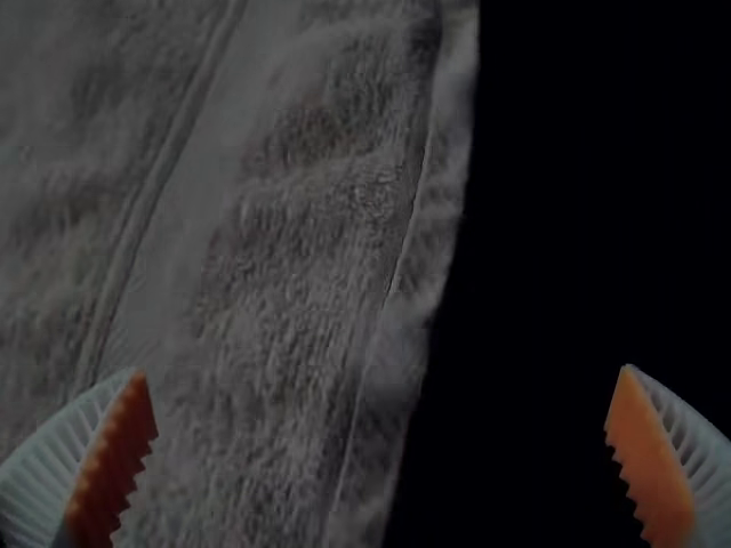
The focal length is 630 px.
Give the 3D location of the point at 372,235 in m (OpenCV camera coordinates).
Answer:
(0.000, -0.013, 0.158)

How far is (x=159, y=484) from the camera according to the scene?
141 mm

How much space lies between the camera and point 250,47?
0.597 ft

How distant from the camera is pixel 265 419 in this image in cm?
14.4

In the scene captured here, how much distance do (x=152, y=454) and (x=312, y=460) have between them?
0.135ft

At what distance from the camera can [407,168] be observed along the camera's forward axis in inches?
6.45

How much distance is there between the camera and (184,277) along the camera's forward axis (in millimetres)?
157

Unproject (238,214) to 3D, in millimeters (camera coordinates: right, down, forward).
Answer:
(-36, -19, 162)

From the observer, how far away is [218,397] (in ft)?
0.48

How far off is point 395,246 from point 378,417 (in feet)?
0.14

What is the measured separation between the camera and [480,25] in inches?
7.34

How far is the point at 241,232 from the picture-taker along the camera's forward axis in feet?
0.53

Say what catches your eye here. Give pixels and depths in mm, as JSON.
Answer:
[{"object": "towel", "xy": [298, 263], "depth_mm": 156}]

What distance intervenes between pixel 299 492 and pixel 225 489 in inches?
0.72

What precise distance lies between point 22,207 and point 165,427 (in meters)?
0.09
